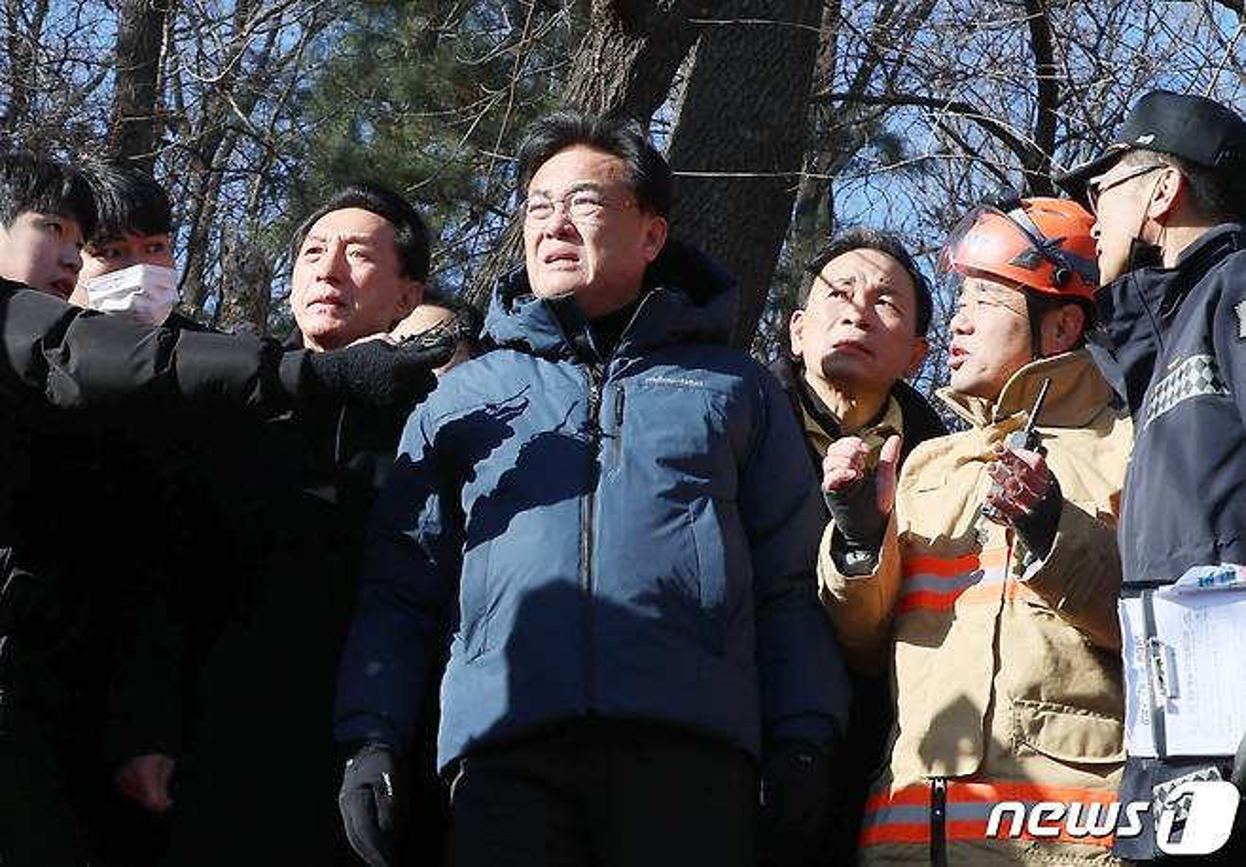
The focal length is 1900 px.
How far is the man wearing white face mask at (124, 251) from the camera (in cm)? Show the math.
Edges: (129, 164), (124, 311)
Physical size ≈ 33.9 cm
Size in the image = √((129 − 124)² + (311 − 164)²) = 147 px
Depth = focal length × physical size / size in the image = 1900 × 33.9 / 147 = 438.2 cm
